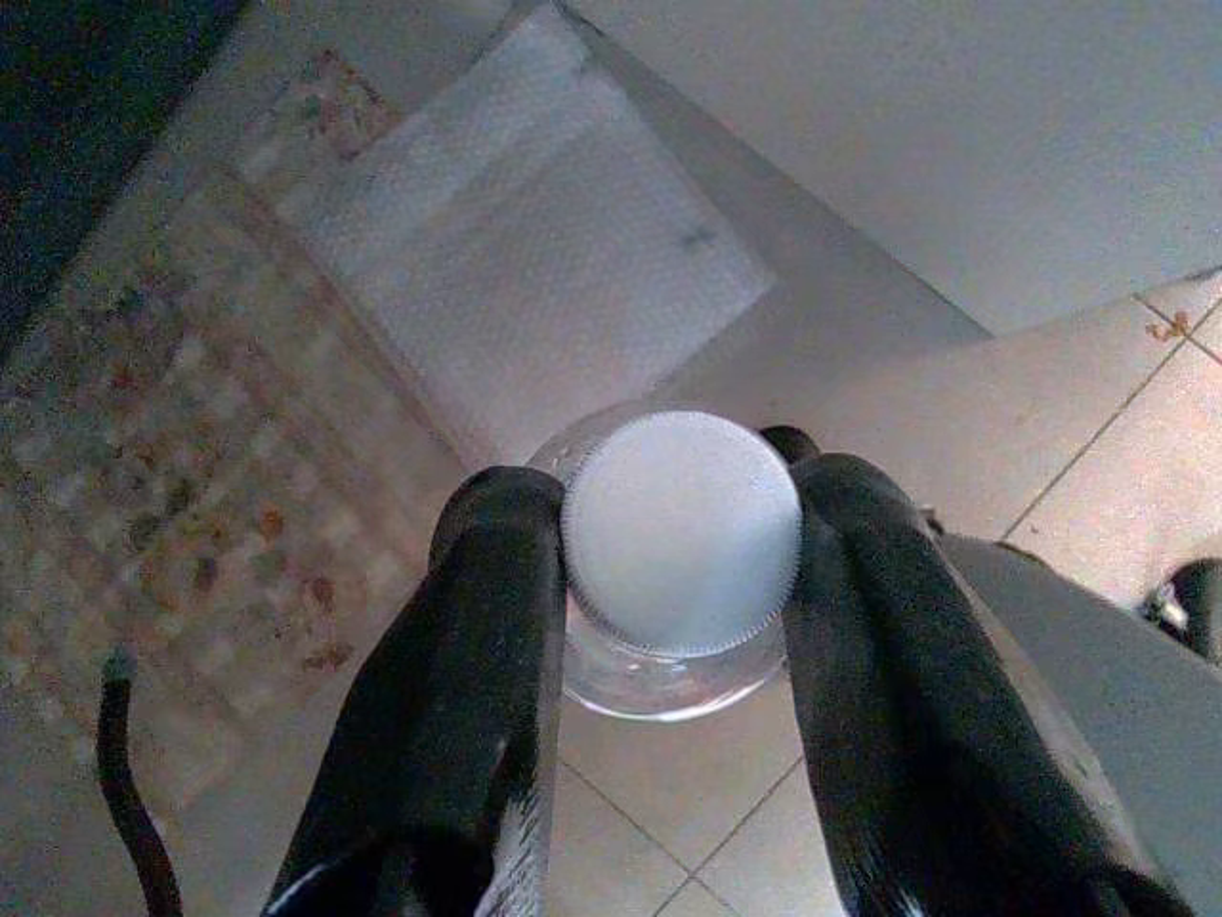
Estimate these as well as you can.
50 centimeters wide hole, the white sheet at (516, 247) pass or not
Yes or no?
yes
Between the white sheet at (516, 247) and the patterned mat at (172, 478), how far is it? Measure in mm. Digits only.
372
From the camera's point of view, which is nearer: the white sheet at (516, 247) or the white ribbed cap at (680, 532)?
white ribbed cap
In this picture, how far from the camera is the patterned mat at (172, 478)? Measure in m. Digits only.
0.688
